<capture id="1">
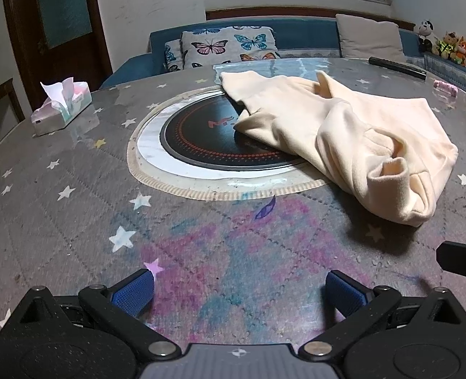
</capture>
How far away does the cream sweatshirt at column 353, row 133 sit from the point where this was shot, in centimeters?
22.6 cm
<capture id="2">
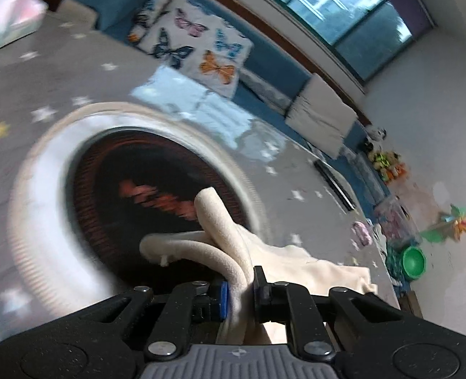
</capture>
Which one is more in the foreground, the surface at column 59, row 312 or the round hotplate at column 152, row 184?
the surface at column 59, row 312
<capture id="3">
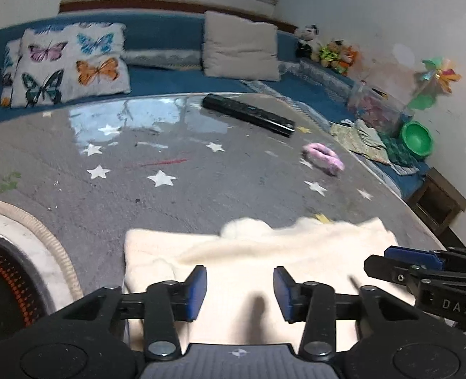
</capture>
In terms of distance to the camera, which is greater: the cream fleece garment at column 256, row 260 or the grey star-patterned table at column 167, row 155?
the grey star-patterned table
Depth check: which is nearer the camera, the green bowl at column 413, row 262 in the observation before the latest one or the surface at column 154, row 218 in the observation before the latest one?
the surface at column 154, row 218 in the observation before the latest one
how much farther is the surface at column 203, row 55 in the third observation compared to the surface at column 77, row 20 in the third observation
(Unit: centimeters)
53.1 cm
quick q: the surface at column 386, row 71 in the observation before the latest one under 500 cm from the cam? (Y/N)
Y
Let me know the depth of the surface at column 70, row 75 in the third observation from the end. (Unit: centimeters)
189.0 cm
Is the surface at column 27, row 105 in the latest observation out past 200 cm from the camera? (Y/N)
N
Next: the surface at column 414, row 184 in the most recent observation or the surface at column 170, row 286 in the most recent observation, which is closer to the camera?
the surface at column 170, row 286 in the most recent observation
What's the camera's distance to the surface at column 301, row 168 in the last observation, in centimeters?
36.9 cm
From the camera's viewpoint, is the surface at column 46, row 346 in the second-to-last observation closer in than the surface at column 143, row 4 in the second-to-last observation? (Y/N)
Y
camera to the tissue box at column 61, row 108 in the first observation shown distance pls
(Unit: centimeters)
40.2 cm
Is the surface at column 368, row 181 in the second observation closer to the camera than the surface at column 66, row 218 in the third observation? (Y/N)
N
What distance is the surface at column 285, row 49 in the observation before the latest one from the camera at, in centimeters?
201.4 cm
